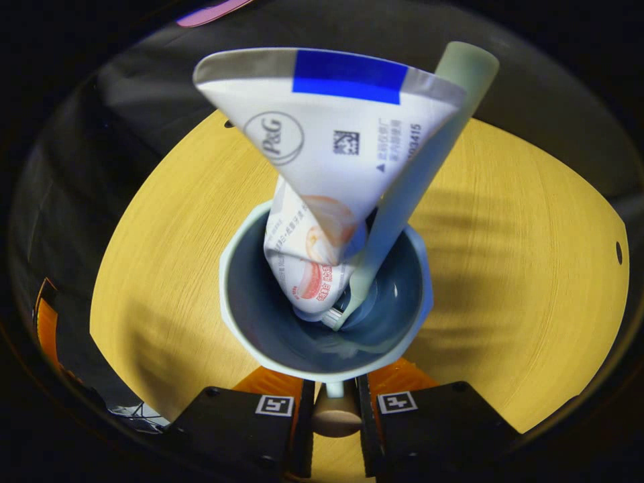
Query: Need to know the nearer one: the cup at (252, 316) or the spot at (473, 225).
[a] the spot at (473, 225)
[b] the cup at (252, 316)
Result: [b] the cup at (252, 316)
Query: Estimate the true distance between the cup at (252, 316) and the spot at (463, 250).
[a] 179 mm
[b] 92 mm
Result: [a] 179 mm
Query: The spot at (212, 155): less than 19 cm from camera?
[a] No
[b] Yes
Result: [a] No
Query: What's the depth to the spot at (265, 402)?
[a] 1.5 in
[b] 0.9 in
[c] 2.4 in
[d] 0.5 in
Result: [c] 2.4 in
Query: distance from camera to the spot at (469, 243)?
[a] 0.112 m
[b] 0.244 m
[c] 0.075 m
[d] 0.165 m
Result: [d] 0.165 m
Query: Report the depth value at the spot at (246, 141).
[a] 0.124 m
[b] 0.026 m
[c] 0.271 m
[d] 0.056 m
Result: [c] 0.271 m
